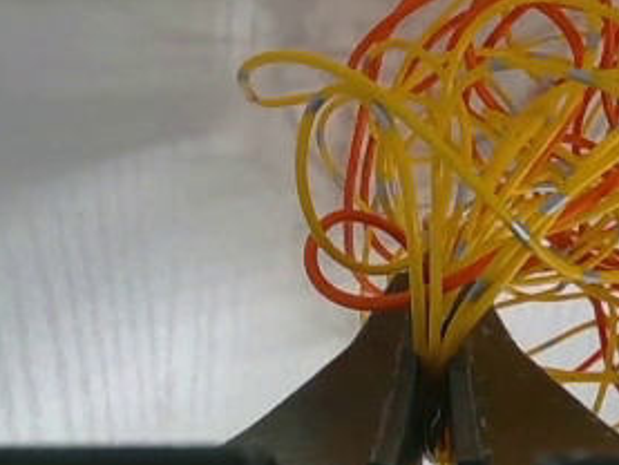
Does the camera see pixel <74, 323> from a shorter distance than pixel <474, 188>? No
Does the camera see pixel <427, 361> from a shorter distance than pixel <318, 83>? Yes
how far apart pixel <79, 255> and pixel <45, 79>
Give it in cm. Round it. 4 cm
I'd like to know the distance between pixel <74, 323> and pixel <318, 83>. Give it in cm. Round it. 7 cm
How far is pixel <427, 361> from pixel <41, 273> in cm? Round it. 9 cm
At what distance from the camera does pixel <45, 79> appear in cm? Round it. 15 cm
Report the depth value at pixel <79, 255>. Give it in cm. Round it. 17 cm
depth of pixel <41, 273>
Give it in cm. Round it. 17 cm
